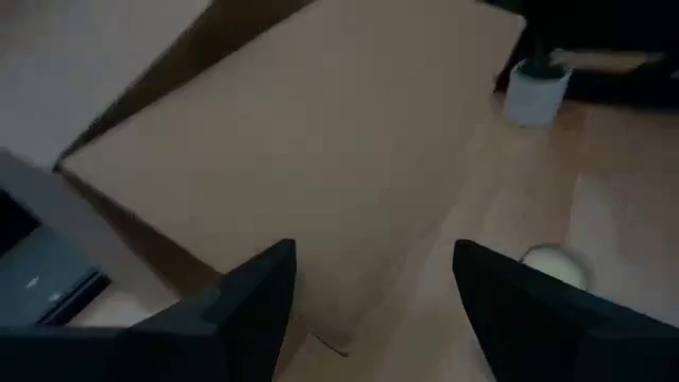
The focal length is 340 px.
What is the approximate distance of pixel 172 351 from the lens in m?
0.04

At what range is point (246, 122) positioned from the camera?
168 millimetres

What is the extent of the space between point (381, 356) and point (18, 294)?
46.8 centimetres

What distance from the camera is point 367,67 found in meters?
0.20

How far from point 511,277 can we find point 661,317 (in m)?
0.37

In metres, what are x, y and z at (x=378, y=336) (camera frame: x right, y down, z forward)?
(0.036, 0.143, 0.342)

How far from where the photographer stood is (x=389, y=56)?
0.21m

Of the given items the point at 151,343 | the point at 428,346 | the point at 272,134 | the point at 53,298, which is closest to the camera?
the point at 151,343

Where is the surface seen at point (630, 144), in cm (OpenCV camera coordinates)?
(40.5, -6.9, 47.6)

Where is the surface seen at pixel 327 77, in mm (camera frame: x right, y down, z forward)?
(-8, -66, 195)

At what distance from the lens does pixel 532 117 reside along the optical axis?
1.692 ft

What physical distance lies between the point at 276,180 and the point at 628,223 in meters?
0.43

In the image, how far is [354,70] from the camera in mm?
202

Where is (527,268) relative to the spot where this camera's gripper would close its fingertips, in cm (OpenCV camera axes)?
(3.5, -0.1, -2.8)

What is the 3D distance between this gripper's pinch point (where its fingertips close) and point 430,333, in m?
0.27

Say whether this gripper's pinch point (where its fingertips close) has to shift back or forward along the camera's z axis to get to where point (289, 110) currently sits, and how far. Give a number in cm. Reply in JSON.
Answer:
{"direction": "forward", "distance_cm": 6.7}

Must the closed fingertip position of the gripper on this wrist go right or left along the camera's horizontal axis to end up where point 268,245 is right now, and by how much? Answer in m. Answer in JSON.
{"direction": "left", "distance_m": 0.039}

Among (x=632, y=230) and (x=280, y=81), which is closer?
(x=280, y=81)

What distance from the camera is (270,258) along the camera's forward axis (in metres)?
0.09

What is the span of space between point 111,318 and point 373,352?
0.31 metres

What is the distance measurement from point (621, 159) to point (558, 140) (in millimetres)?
79

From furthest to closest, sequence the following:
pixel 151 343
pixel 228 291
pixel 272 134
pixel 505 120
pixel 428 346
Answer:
pixel 505 120 → pixel 428 346 → pixel 272 134 → pixel 228 291 → pixel 151 343

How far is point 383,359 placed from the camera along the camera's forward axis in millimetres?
327

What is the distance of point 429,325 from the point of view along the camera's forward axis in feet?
1.13

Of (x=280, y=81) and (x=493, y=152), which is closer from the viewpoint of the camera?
(x=280, y=81)

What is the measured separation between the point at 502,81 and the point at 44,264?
0.75 m

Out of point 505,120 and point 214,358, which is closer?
point 214,358
